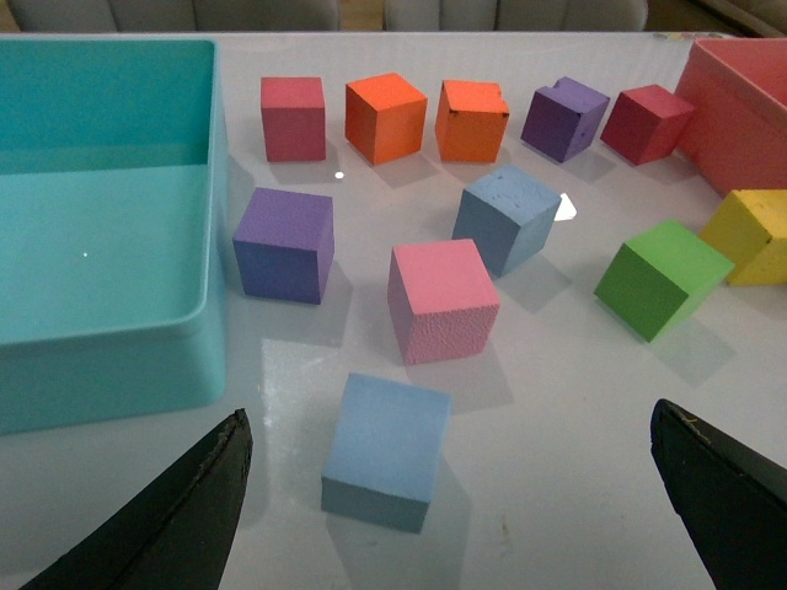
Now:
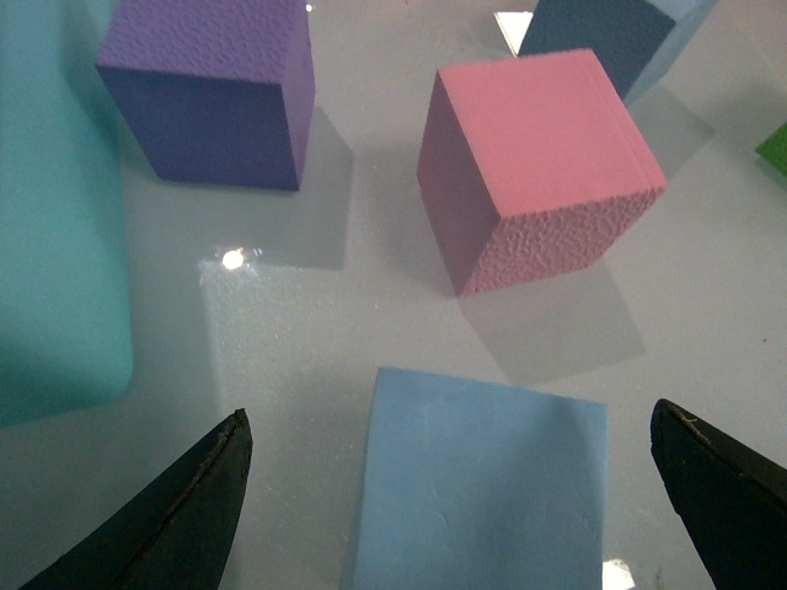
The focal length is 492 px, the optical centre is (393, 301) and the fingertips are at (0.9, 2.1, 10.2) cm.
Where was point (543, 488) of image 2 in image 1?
[416, 424]
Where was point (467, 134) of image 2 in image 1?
[403, 277]
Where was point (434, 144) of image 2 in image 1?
[392, 282]
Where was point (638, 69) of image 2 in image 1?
[509, 248]
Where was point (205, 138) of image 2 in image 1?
[276, 275]
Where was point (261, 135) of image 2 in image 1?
[304, 276]
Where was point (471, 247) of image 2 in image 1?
[406, 333]
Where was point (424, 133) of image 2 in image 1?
[389, 276]
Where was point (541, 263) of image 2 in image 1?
[448, 346]
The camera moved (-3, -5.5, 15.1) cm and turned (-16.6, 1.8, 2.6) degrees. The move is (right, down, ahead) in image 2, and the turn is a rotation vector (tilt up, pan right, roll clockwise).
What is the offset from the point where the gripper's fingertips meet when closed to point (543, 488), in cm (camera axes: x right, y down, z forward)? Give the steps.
In image 1: (416, 424)
Lens distortion: small
Corrected for the turn = (416, 424) rotated by (16.6, -1.8, -2.6) degrees = (402, 278)
Parallax in y = 278 − 488 = -210 px
Pixels from centre = 278 − 301 = -23 px
Depth = (focal length × move down − pixels from centre × move ahead) ÷ parallax = (492 × (-5.5) − (-23) × 15.1) ÷ (-210) = (-2706 − (-347.3)) ÷ (-210) = -2358.7 ÷ (-210) = 11.2 cm
Right of the camera = (x − centre x) × depth ÷ focal length = (543 − 393) × 11.2 ÷ 492 = 3.4 cm
Down from the camera = (y − centre y) × depth ÷ focal length = (488 − 301) × 11.2 ÷ 492 = 4.3 cm
Offset = (right, down, depth) − fingertips = (3.4, 4.3, 11.2) − (0.9, 2.1, 10.2) = (2.5, 2.2, 1.0) cm
Between the fingers? no
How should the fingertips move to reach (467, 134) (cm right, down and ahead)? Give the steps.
In image 1: (403, 277)
Lens distortion: small
Corrected for the turn = (403, 277) rotated by (16.6, -1.8, -2.6) degrees = (383, 128)
Parallax in x = 383 − 467 = -84 px
Pixels from centre = 383 − 393 = -10 px
Depth = (focal length × move right − pixels from centre × move ahead) ÷ parallax = (492 × (-3) − (-10) × 15.1) ÷ (-84) = (-1476 − (-151)) ÷ (-84) = -1325 ÷ (-84) = 15.8 cm
Right of the camera = (x − centre x) × depth ÷ focal length = (467 − 393) × 15.8 ÷ 492 = 2.4 cm
Down from the camera = (y − centre y) × depth ÷ focal length = (134 − 301) × 15.8 ÷ 492 = -5.4 cm
Offset = (right, down, depth) − fingertips = (2.4, -5.4, 15.8) − (0.9, 2.1, 10.2) = (1.5, -7.5, 5.6) cm
Between the fingers? no
